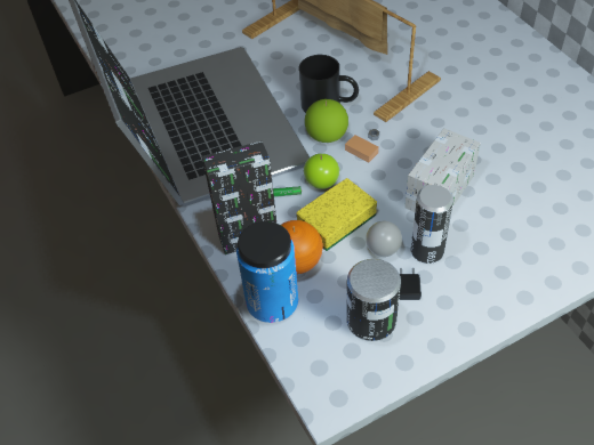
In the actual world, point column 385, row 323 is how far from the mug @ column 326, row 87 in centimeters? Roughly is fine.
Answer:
Roughly 49 cm
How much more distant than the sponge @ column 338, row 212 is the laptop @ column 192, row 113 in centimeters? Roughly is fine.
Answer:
Roughly 20 cm
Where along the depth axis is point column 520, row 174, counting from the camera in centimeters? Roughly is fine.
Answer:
Roughly 126 cm
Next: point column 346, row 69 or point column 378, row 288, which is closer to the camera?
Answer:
Point column 378, row 288
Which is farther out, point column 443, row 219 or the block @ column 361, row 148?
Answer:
The block @ column 361, row 148
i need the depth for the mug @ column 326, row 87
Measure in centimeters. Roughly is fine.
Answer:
Roughly 132 cm
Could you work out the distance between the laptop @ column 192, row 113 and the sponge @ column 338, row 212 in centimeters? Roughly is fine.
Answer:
Roughly 38 cm
